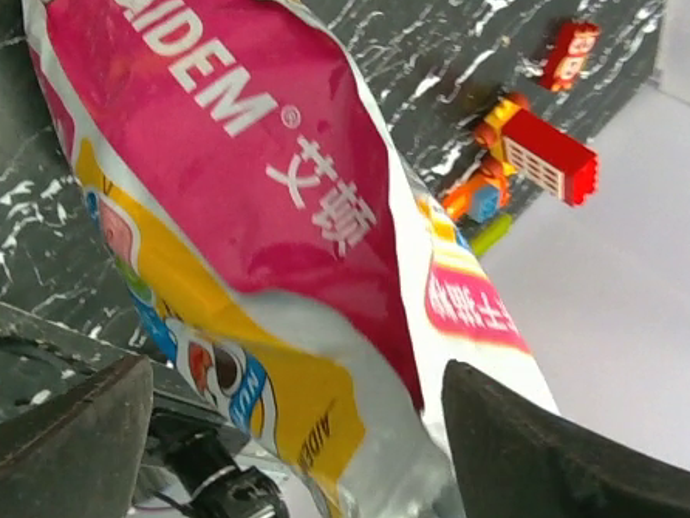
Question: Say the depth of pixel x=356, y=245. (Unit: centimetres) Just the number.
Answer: 21.8

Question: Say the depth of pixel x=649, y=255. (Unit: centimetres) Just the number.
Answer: 85.1

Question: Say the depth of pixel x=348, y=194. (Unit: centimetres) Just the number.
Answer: 22.5

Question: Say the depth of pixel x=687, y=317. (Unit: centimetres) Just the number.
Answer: 80.4

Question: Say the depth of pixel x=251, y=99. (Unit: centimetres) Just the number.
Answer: 24.4

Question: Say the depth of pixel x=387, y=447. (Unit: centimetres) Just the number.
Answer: 19.6

